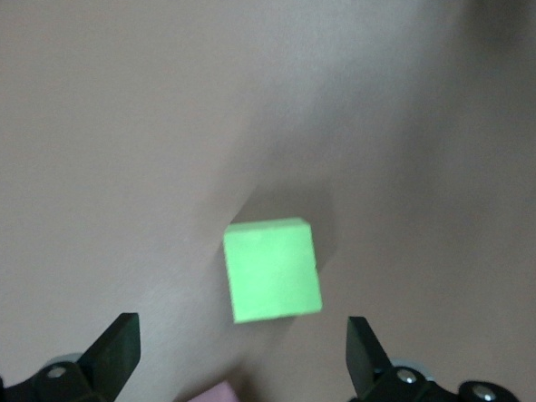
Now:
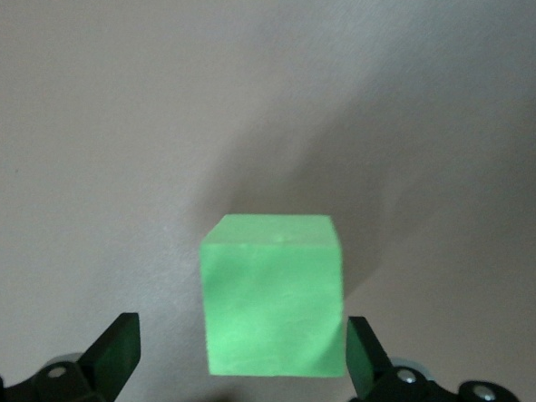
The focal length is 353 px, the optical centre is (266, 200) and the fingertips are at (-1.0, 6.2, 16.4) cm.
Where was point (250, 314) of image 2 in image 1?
[259, 275]
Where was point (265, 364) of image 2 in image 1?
[271, 309]
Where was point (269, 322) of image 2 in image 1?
[272, 279]
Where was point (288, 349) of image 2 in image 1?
[285, 296]
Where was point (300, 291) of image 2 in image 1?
[289, 256]
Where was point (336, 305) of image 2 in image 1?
[312, 263]
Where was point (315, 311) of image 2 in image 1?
[299, 269]
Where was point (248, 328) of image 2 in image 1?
[259, 285]
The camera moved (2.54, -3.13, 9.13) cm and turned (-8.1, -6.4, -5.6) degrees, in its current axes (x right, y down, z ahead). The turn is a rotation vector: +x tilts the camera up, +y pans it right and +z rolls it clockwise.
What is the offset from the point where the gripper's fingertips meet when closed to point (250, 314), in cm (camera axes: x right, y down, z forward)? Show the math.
Same point in image 1: (259, 275)
Lens distortion: small
With the camera's turn undone = (259, 275) rotated by (8.1, 6.4, 5.6) degrees = (294, 225)
Shift in y = 225 - 314 = -89 px
Pixels from centre = 225 - 200 = 25 px
Depth = (focal length * move down - pixels from centre * move ahead) / shift = (353 * (-3.13) - 25 * 9.13) / (-89) = (-1104.89 - 228.25) / (-89) = -1333.14 / (-89) = 15.0 cm
Right of the camera = (x - centre x) * depth / focal length = (250 - 266) * 15.0 / 353 = -0.7 cm
Down from the camera = (y - centre y) * depth / focal length = (314 - 200) * 15.0 / 353 = 4.8 cm
Offset = (right, down, depth) - fingertips = (-0.7, 4.8, 15.0) - (-1.0, 6.2, 16.4) = (0.3, -1.4, -1.4) cm
Between the fingers? maybe
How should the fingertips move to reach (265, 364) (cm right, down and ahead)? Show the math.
Same point in image 1: (271, 309)
Lens distortion: small
With the camera's turn undone = (271, 309) rotated by (8.1, 6.4, 5.6) degrees = (302, 259)
Shift in y = 259 - 364 = -105 px
Pixels from centre = 259 - 200 = 59 px
Depth = (focal length * move down - pixels from centre * move ahead) / shift = (353 * (-3.13) - 59 * 9.13) / (-105) = (-1104.89 - 538.67) / (-105) = -1643.56 / (-105) = 15.7 cm
Right of the camera = (x - centre x) * depth / focal length = (265 - 266) * 15.7 / 353 = 0.0 cm
Down from the camera = (y - centre y) * depth / focal length = (364 - 200) * 15.7 / 353 = 7.3 cm
Offset = (right, down, depth) - fingertips = (0.0, 7.3, 15.7) - (-1.0, 6.2, 16.4) = (1.0, 1.1, -0.7) cm
Between the fingers? maybe
